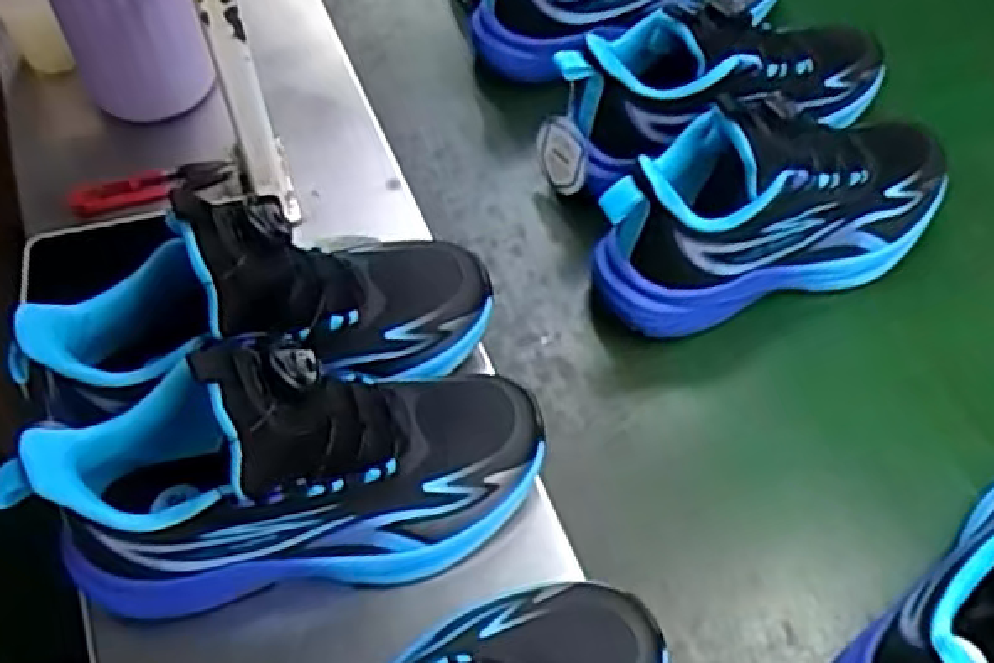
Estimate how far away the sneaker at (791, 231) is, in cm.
56.0
